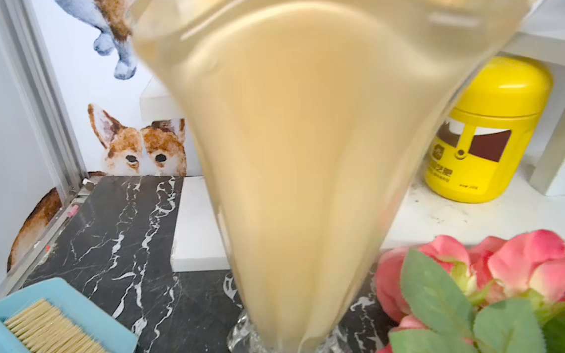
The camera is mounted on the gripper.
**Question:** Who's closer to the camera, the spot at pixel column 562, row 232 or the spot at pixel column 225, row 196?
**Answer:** spot at pixel column 225, row 196

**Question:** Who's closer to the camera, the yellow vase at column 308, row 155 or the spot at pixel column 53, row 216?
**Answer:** yellow vase at column 308, row 155

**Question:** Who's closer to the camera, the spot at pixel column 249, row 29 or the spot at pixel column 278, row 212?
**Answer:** spot at pixel column 249, row 29

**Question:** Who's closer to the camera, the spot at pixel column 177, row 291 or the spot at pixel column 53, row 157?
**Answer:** spot at pixel column 177, row 291

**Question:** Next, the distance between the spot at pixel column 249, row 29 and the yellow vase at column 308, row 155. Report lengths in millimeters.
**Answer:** 43

